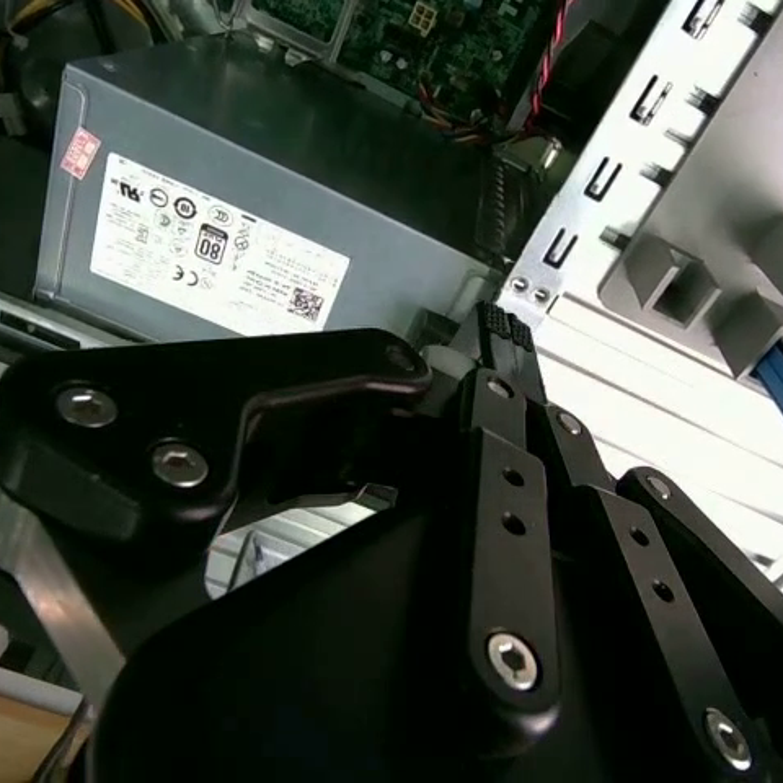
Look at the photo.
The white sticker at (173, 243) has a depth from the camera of 8.1in.
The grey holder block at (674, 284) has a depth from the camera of 13.9in.
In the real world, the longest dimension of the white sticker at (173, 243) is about 3.0in.
